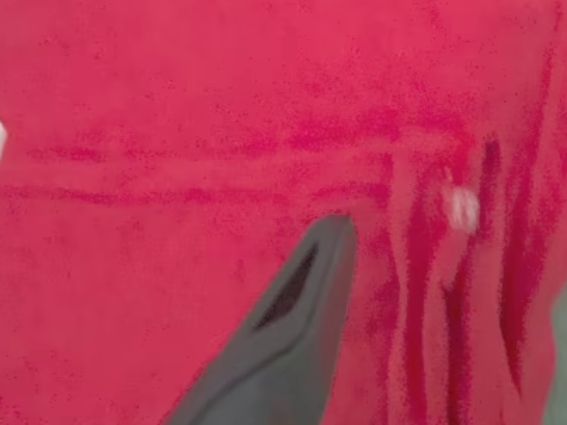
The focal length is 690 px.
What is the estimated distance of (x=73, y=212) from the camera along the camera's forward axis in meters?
0.172

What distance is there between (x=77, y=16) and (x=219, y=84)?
0.144ft

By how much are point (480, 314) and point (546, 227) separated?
0.025 metres

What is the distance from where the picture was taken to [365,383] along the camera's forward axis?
0.484 ft

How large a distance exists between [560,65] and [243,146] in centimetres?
7.6

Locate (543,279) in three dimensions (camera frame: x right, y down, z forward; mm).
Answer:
(56, 16, 147)

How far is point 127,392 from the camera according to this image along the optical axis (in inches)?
6.46

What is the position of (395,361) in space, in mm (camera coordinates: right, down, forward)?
(23, 31, 146)

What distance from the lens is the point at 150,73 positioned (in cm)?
17.8

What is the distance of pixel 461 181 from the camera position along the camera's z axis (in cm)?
14.9

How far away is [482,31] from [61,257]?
4.21 inches

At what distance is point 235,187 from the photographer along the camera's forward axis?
0.535 feet

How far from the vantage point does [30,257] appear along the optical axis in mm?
174

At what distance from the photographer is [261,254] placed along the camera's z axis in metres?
0.159

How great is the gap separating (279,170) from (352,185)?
0.017m

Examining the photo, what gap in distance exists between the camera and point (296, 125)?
0.532ft

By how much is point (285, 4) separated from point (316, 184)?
4.6 cm

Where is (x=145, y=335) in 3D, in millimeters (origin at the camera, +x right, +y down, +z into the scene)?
(-27, 26, 164)
